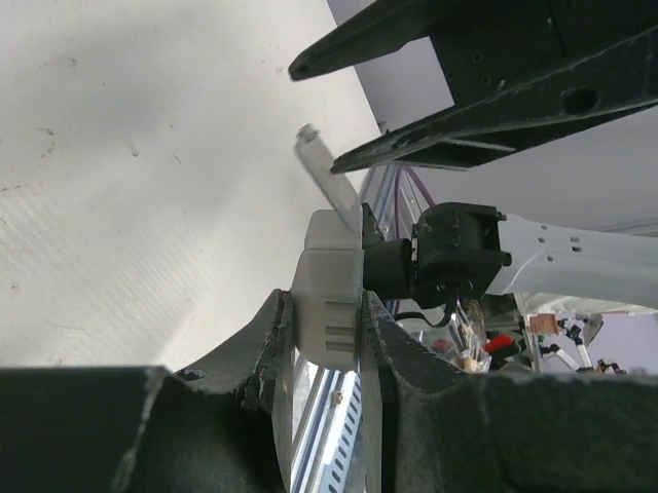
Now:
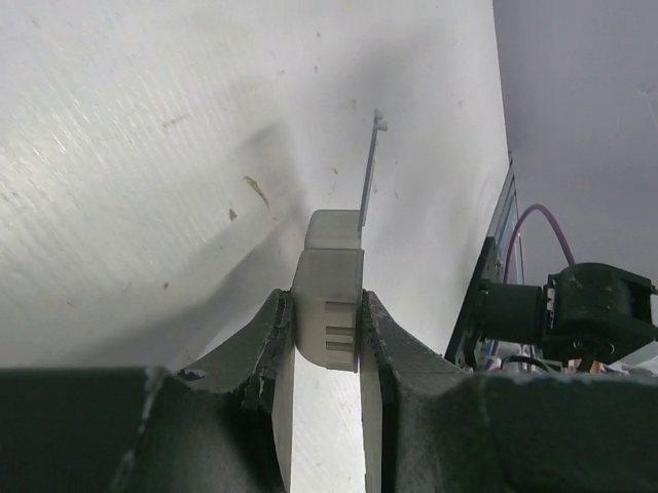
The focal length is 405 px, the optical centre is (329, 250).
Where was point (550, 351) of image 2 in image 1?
[423, 301]
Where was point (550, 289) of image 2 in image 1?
[414, 239]
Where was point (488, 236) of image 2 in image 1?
[364, 202]
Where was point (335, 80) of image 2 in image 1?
[30, 35]
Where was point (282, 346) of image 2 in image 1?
on the gripper
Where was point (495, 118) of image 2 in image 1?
[345, 88]
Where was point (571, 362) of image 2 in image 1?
[441, 307]
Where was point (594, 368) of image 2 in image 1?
[464, 305]
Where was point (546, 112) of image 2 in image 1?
[402, 77]
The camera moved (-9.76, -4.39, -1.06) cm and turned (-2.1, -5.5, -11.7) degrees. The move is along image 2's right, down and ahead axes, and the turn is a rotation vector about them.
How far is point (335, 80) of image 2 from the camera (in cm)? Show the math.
In image 1: (30, 35)
Lens distortion: small
Corrected for the turn = (30, 35) rotated by (2.1, 5.5, 11.7) degrees = (128, -22)
Disparity in x = 128 − 335 = -207 px
Pixels from centre = 128 − 329 = -201 px
Depth = (focal length × move right − pixels from centre × move ahead) / disparity = (405 × (-9.76) − (-201) × (-1.06)) / (-207) = (-3952.8 − 213.06) / (-207) = -4165.86 / (-207) = 20.1 cm
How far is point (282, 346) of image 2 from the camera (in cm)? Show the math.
In image 1: it moves with the camera, so can't triangulate
Estimated depth ≈ 9.4 cm
